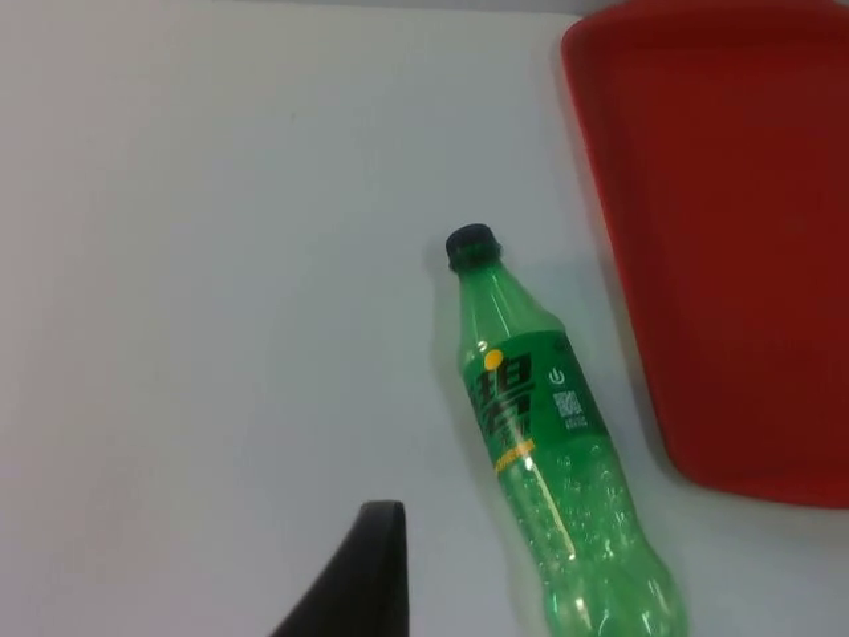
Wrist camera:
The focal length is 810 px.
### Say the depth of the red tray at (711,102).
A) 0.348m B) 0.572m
B)

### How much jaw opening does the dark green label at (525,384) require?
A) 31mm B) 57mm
B)

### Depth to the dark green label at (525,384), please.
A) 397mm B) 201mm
A)

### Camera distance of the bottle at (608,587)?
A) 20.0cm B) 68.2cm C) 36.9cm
C)

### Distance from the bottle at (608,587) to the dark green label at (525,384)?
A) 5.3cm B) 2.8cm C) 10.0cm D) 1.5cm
C)

